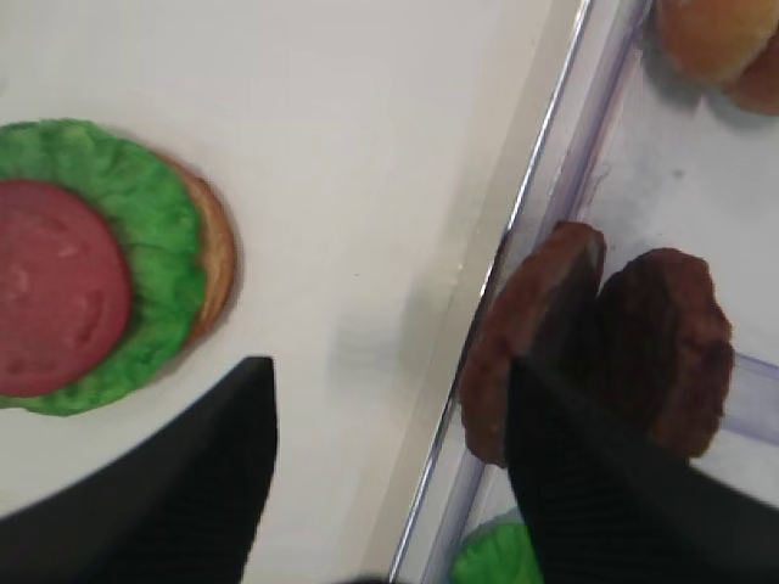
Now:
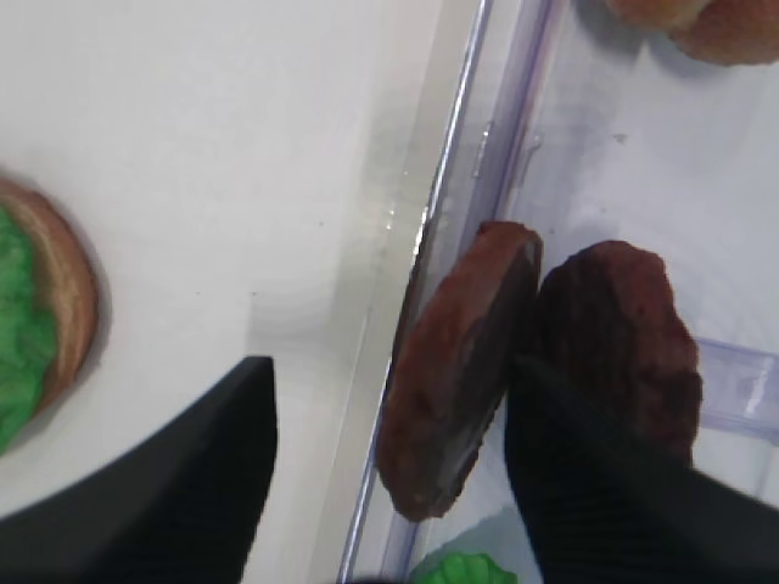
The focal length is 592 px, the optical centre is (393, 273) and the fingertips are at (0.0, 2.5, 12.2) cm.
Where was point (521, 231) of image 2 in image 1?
[589, 231]
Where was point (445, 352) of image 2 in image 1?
[525, 309]
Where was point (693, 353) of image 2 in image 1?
[727, 329]
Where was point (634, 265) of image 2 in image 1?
[683, 264]
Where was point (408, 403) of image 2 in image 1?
[493, 347]
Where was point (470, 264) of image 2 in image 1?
[547, 248]
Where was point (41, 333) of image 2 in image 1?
[195, 285]
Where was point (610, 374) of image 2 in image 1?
[658, 347]
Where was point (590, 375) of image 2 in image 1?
[641, 352]
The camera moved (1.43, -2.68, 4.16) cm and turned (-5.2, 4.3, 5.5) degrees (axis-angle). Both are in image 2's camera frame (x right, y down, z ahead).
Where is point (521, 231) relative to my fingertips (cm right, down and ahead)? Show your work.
Same point in image 1: (589, 231)
Lens distortion: small
Without the rotation = (589, 231) rotated by (5.2, -4.3, -5.5) degrees = (535, 162)
Shift in y = 162 - 231 = -69 px
Pixels from centre = 162 - 273 = -111 px
Depth = (focal length * move down - pixels from centre * move ahead) / shift = (592 * (-2.68) - (-111) * 4.16) / (-69) = (-1586.56 - (-461.76)) / (-69) = -1124.8 / (-69) = 16.3 cm
Right of the camera = (x - centre x) * depth / focal length = (521 - 393) * 16.3 / 592 = 3.5 cm
Down from the camera = (y - centre y) * depth / focal length = (231 - 273) * 16.3 / 592 = -1.2 cm
Offset = (right, down, depth) - fingertips = (3.5, -1.2, 16.3) - (0.0, 2.5, 12.2) = (3.5, -3.7, 4.1) cm
Between the fingers? no
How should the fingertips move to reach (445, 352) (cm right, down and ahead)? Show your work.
Same point in image 1: (525, 309)
Lens distortion: small
Without the rotation = (525, 309) rotated by (5.2, -4.3, -5.5) degrees = (479, 245)
Shift in y = 245 - 352 = -107 px
Pixels from centre = 245 - 273 = -28 px
Depth = (focal length * move down - pixels from centre * move ahead) / shift = (592 * (-2.68) - (-28) * 4.16) / (-107) = (-1586.56 - (-116.48)) / (-107) = -1470.08 / (-107) = 13.7 cm
Right of the camera = (x - centre x) * depth / focal length = (445 - 393) * 13.7 / 592 = 1.2 cm
Down from the camera = (y - centre y) * depth / focal length = (352 - 273) * 13.7 / 592 = 1.8 cm
Offset = (right, down, depth) - fingertips = (1.2, 1.8, 13.7) - (0.0, 2.5, 12.2) = (1.2, -0.7, 1.5) cm
Between the fingers? no
